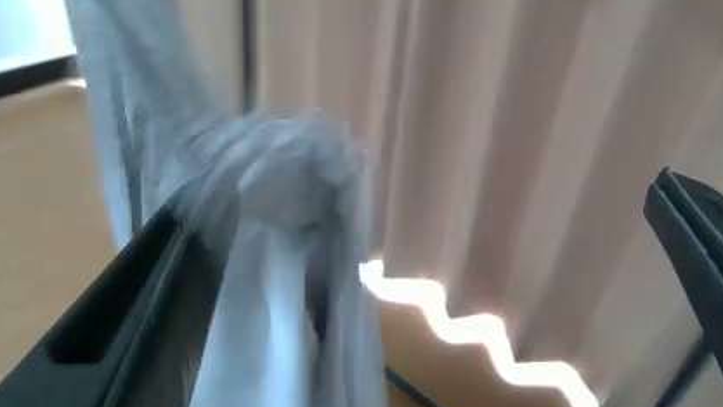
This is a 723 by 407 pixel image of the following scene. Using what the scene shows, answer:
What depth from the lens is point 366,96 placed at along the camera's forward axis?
1.069 m

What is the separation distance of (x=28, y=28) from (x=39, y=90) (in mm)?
218

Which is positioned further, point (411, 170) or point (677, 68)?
point (411, 170)

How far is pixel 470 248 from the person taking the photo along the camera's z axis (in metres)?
1.074

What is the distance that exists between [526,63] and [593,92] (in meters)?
0.108

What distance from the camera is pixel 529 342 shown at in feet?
3.641

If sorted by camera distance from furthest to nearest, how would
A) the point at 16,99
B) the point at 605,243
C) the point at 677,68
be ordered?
the point at 16,99, the point at 605,243, the point at 677,68

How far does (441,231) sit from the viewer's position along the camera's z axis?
44.98 inches

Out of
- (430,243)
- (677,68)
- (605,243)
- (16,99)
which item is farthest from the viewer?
(16,99)

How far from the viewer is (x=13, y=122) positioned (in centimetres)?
158.7

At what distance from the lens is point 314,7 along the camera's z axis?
1013mm

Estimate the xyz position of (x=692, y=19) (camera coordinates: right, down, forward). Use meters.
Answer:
(0.416, -0.231, 0.679)

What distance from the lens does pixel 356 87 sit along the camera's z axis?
1.066 m

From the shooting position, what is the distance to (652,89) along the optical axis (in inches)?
29.53

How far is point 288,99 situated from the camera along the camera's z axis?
3.971 feet

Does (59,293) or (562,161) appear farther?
(59,293)

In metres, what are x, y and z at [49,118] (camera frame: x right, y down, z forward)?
(-0.837, -0.229, 1.602)

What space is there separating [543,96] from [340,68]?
389 millimetres

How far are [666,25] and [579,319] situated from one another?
1.857ft

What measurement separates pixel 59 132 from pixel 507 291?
4.017 ft

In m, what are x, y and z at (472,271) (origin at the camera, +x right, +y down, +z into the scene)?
(0.224, 0.134, 1.113)

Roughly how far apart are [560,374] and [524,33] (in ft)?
2.189
